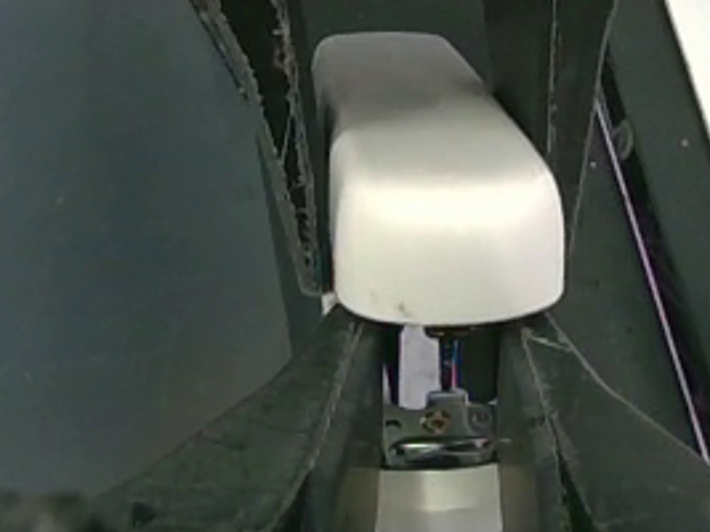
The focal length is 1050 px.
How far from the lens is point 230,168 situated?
1.412 ft

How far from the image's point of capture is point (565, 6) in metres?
0.130

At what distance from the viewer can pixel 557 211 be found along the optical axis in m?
0.128

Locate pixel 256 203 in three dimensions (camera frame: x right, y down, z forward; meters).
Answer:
(-0.038, -0.025, 0.421)

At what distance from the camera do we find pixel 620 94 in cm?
36.7

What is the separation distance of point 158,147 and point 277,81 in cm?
32.4

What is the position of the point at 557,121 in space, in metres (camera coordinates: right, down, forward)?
(0.028, -0.020, 0.140)

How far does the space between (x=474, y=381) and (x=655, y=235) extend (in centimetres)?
22.9

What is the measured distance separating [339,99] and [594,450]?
80 millimetres

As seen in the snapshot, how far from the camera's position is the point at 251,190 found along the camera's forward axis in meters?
0.424

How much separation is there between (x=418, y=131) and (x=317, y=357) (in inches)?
1.47

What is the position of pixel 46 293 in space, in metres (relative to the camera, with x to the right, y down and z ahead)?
(-0.128, 0.011, 0.456)

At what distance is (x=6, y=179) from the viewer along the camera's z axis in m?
0.481

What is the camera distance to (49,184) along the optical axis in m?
0.469

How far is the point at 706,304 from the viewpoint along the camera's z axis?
1.105 feet

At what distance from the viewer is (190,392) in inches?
16.29

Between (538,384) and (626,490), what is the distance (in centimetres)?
3.0
